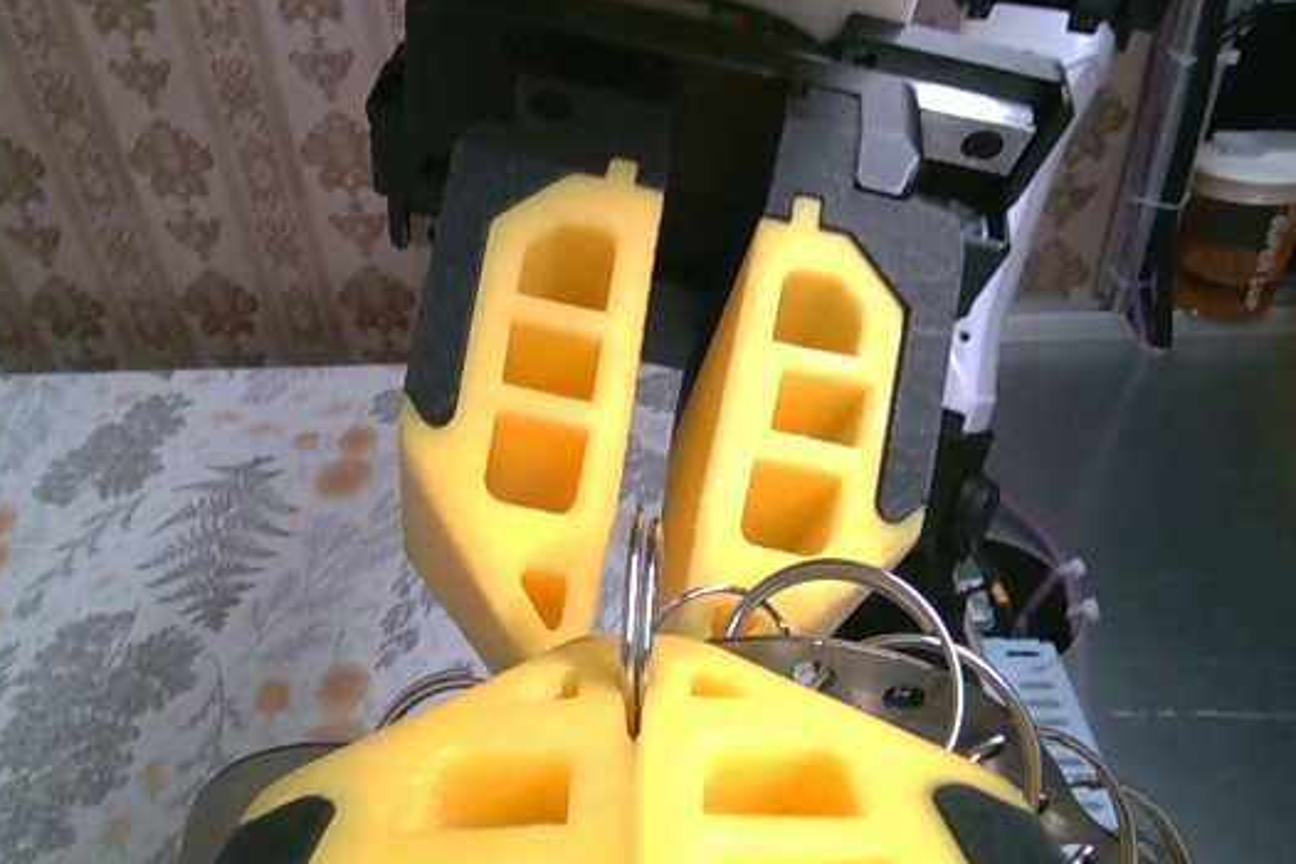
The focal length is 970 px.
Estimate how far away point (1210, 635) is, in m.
0.523
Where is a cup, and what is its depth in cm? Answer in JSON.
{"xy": [1255, 183], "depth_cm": 69.8}
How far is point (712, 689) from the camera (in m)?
0.081
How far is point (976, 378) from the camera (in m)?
0.447
